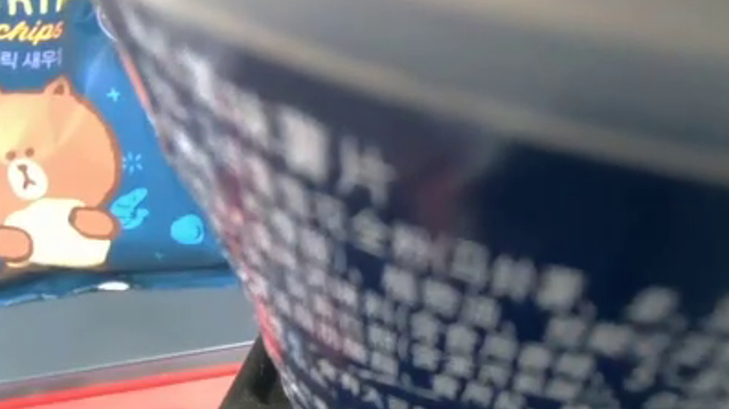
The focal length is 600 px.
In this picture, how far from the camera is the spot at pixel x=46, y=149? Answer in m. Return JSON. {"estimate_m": 0.291}
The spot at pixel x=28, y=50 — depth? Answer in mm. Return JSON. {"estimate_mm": 297}
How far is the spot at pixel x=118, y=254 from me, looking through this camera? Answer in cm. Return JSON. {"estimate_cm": 31.4}
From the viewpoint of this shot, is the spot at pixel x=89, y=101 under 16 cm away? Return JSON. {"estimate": false}
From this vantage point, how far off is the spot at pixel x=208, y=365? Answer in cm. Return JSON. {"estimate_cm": 30.8}
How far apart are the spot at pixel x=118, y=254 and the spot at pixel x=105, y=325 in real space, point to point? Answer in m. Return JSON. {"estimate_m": 0.043}
